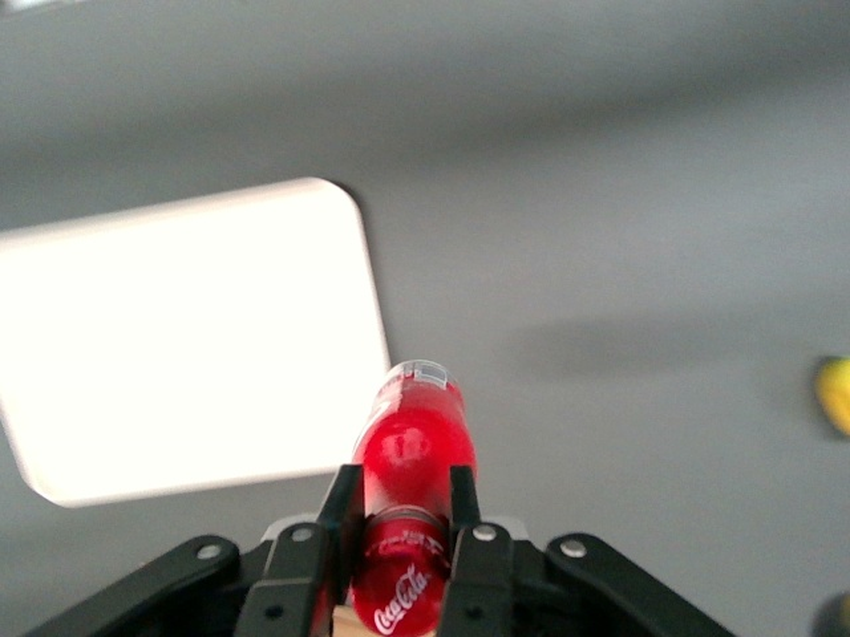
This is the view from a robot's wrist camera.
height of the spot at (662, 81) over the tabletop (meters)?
0.000 metres.
